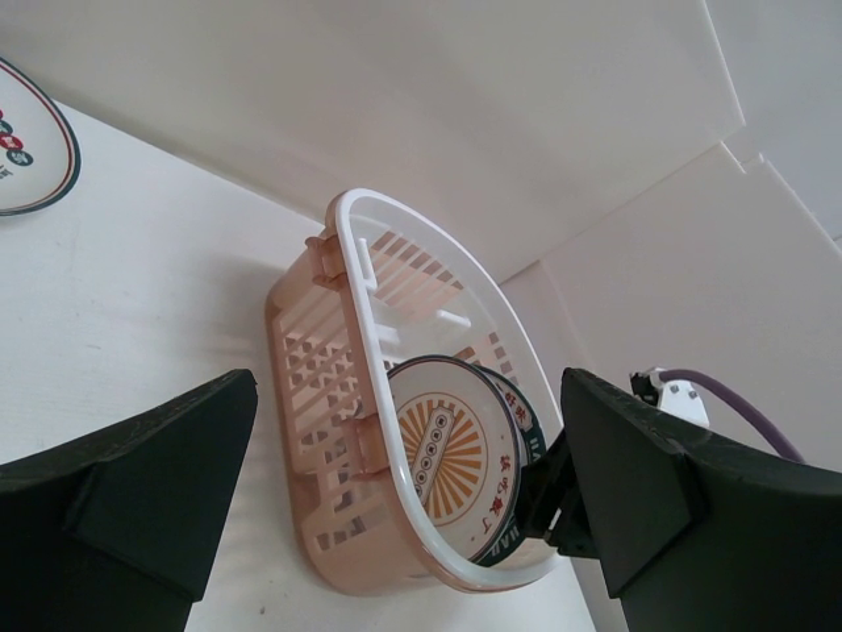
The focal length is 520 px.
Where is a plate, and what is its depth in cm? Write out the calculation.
Position in the image: (461, 435)
Endpoints: (440, 356), (489, 549)
Size in pixels = sqrt((489 - 440)^2 + (549 - 356)^2) = 199 px
True size: about 17.2 cm
Distance = focal length * true size / size in pixels = 520 * 17.2 / 199 = 44.9 cm
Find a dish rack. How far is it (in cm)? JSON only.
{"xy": [351, 507], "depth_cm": 40.2}
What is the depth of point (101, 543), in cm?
8.1
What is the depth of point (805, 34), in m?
0.720
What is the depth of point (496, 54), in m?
0.600
